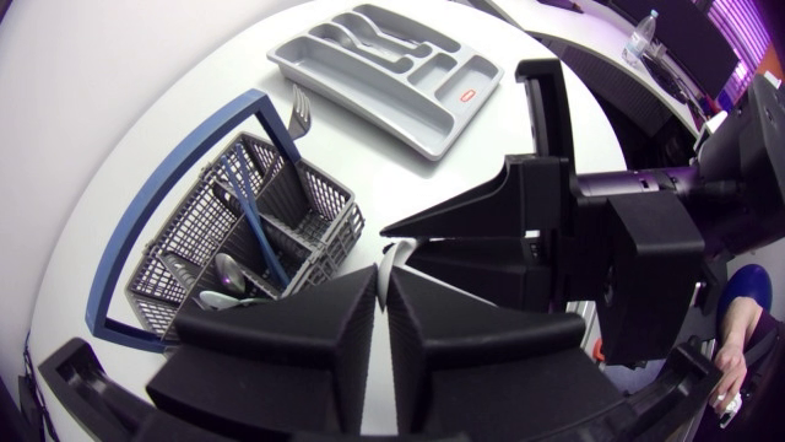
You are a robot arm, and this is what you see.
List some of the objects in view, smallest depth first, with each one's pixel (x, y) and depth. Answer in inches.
1. metal spoon: [218, 301]; 6.8 in
2. metal spoon: [229, 274]; 7.9 in
3. metal fork: [299, 123]; 8.8 in
4. gray cutlery basket: [312, 221]; 13.1 in
5. gray cutlery tray: [411, 80]; 16.9 in

